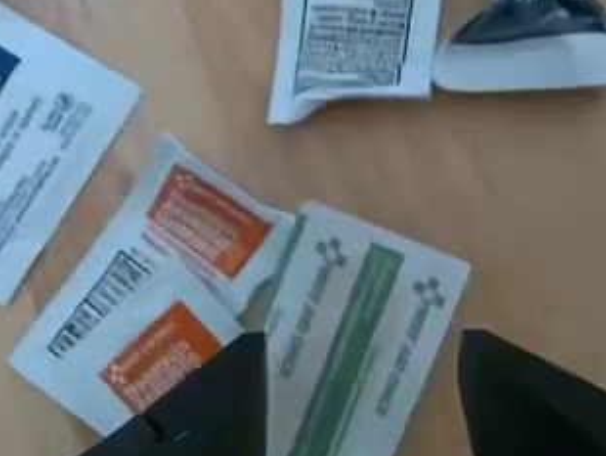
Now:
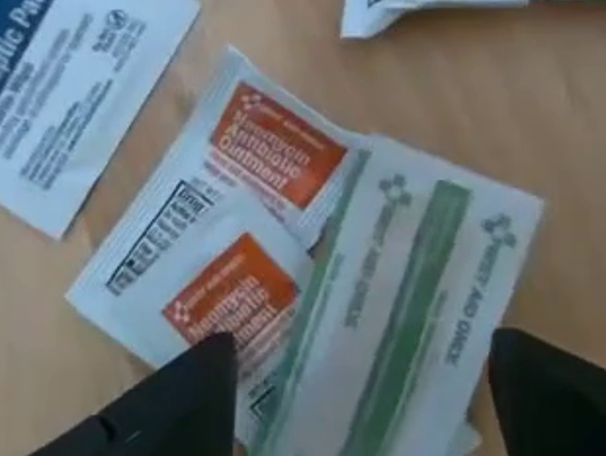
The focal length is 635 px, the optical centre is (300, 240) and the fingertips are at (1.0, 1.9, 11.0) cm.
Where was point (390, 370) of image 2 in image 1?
[320, 421]
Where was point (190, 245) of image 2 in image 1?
[128, 311]
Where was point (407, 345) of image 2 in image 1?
[338, 398]
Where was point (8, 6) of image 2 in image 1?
out of view
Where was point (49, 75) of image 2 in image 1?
[0, 151]
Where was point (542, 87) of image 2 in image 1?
[452, 165]
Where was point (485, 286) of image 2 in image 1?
[415, 343]
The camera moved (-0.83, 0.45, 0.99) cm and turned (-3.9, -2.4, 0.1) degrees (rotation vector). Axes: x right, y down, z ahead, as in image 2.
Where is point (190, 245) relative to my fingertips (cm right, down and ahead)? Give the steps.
In image 1: (128, 311)
Lens distortion: small
Corrected for the turn = (128, 311) rotated by (3.9, 2.4, -0.1) degrees = (157, 267)
Disparity in x = 157 - 190 = -33 px
Pixels from centre = 157 - 300 = -143 px
Depth = (focal length · move right - pixels from centre · move ahead) / disparity = (635 · (-0.83) - (-143) · 0.99) / (-33) = (-527.05 - (-141.57)) / (-33) = -385.48 / (-33) = 11.7 cm
Right of the camera = (x - centre x) · depth / focal length = (190 - 300) · 11.7 / 635 = -2.0 cm
Down from the camera = (y - centre y) · depth / focal length = (245 - 240) · 11.7 / 635 = 0.1 cm
From the fingertips = (right, down, depth) - fingertips = (-2.0, 0.1, 11.7) - (1.0, 1.9, 11.0) = (-3.0, -1.8, 0.7) cm
If I closed now, would that point be between the fingertips? maybe
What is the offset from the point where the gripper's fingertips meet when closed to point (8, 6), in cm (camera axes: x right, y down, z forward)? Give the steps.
In image 1: out of view, so can't triangulate
Depth by eye ≈ 11.6 cm
Right of the camera = (x - centre x) · depth / focal length = (8 - 300) · 11.6 / 635 = -5.3 cm
Down from the camera = (y - centre y) · depth / focal length = (6 - 240) · 11.6 / 635 = -4.3 cm
From the fingertips = (right, down, depth) - fingertips = (-5.3, -4.3, 11.6) - (1.0, 1.9, 11.0) = (-6.3, -6.2, 0.6) cm
If I closed now, would that point be between the fingertips? no
